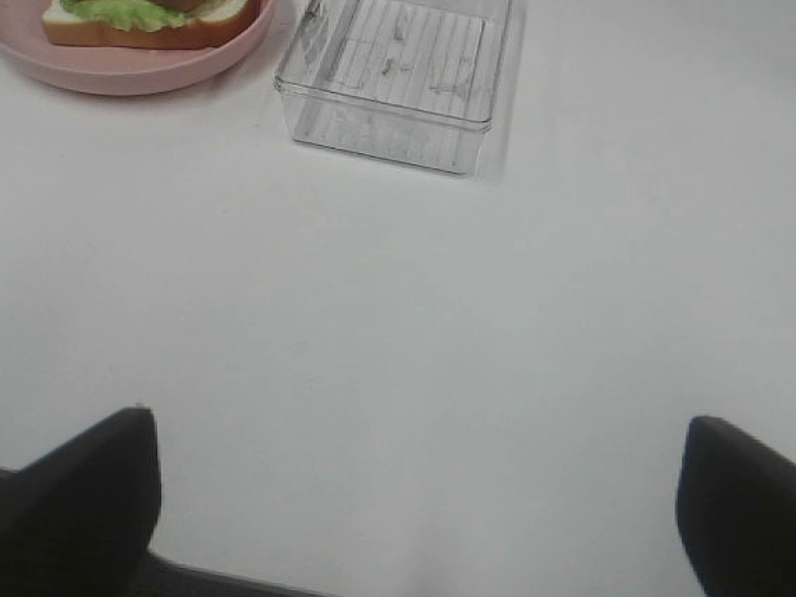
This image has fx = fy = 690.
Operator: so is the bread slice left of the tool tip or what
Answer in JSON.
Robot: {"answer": true}
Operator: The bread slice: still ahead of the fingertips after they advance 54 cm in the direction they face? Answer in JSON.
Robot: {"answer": false}
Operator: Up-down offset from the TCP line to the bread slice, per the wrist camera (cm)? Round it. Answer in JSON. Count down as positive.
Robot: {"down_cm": -7}
